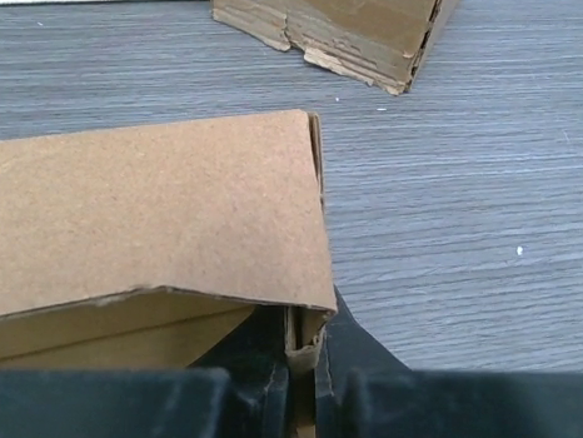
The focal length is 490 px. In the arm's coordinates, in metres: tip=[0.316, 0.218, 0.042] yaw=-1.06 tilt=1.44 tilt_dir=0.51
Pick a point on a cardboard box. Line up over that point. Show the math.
Cardboard box: pixel (365, 1)
Where the gripper would land: (304, 292)
Error right in the picture ~ 0.024 m
Error up in the picture ~ 0.132 m
Picture right, in the arm's axes = (cos(yaw), sin(yaw)) = (cos(-1.06), sin(-1.06)) = (0.489, -0.872)
Picture up, in the arm's axes = (-sin(yaw), cos(yaw)) = (0.872, 0.489)
Move = error right * picture right + error up * picture up = 0.024 * (0.489, -0.872) + 0.132 * (0.872, 0.489) = (0.127, 0.044) m
New position = tip + move = (0.316, 0.218) + (0.127, 0.044) = (0.443, 0.262) m
Distance to move = sqrt(0.127**2 + 0.044**2) = 0.134 m
Lined up before the move (within 0.02 m)? 0.134 >= 0.02, so no
